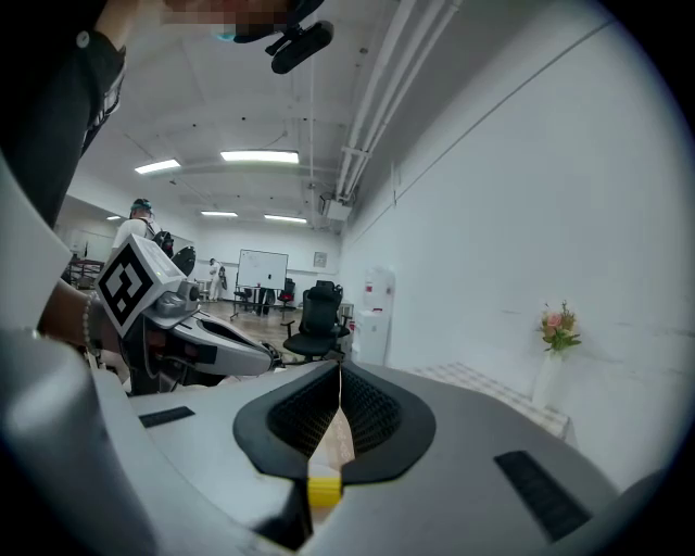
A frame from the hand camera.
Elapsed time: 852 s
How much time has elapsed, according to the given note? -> The elapsed time is 852 seconds.
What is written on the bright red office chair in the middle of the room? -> That chair is black, with no visible writing.
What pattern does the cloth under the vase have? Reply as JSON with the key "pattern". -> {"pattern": "checkered"}
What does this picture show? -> A fisheye view from a gripper in a large white room, with another gripper device on the left, an office chair and whiteboard further back, and a vase of flowers on the right.
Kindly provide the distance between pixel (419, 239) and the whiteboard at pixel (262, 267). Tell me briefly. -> Roughly 3.57 m in a straight line.
